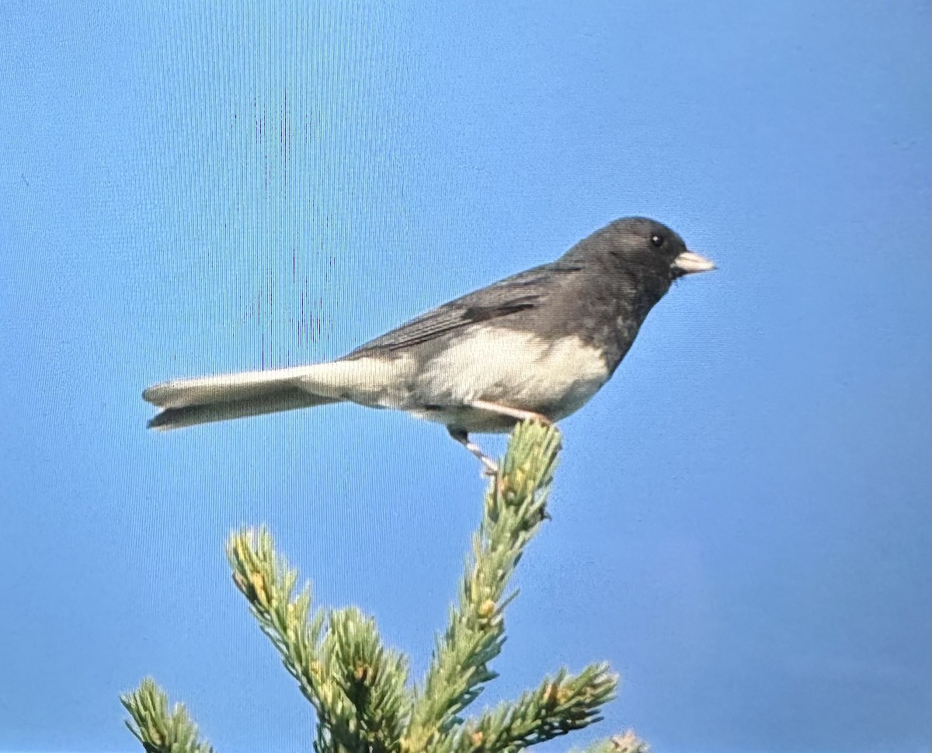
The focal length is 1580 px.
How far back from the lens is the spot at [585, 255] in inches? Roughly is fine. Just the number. 17
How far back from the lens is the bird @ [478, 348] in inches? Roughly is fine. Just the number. 16
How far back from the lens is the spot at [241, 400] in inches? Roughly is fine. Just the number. 15
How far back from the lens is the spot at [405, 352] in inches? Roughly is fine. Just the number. 16
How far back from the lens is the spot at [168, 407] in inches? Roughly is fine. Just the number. 14
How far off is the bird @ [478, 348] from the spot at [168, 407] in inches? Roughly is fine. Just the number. 3
